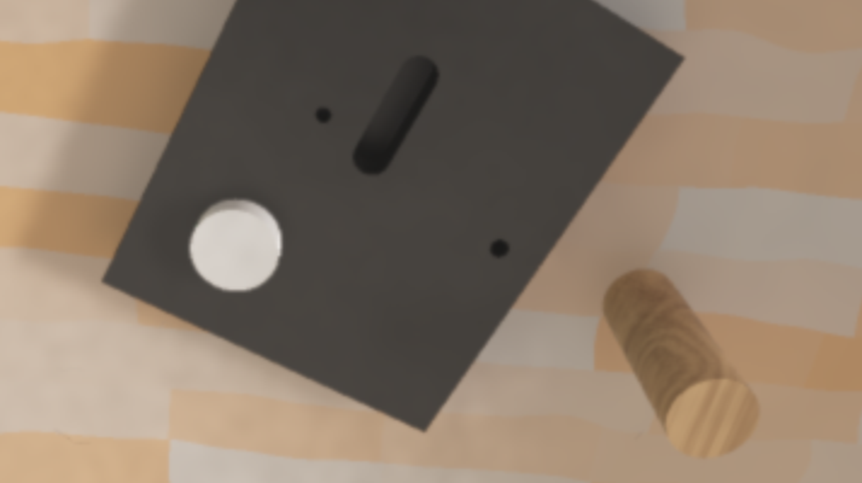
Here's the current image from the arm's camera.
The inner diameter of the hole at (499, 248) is 0.3 in.
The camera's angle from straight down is 23 degrees.
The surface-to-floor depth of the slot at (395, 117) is 0.8 in.
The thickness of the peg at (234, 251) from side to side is 1.1 in.
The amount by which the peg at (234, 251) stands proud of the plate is 0.4 in.
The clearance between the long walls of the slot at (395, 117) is 0.5 in.
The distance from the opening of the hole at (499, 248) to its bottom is 0.4 in.
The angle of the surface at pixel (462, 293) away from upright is 90 degrees.
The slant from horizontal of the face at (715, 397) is 0 degrees.
